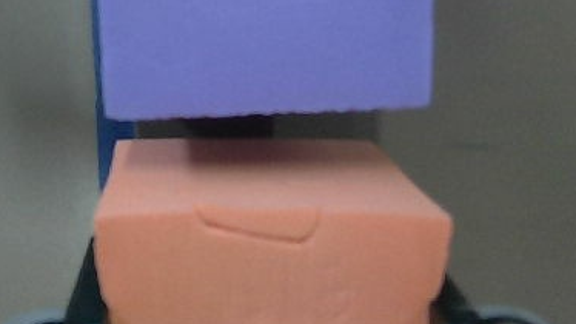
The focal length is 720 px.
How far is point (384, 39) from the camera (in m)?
0.125
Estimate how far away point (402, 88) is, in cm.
12.6
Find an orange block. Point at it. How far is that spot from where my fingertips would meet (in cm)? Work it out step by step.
Where the fingertips would meet: pixel (257, 268), depth ~ 15.9 cm
Orange block: pixel (270, 269), depth ~ 12.1 cm
Forward = object depth - fingertip depth = 12.1 - 15.9 = -3.8 cm
Right of the fingertips ~ -0.1 cm
Down from the fingertips ~ -0.9 cm
Distance = sqrt(forward**2 + right**2 + down**2) = sqrt((-3.8)**2 + (-0.1)**2 + (-0.9)**2) = 3.9 cm
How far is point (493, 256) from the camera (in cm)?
19.8
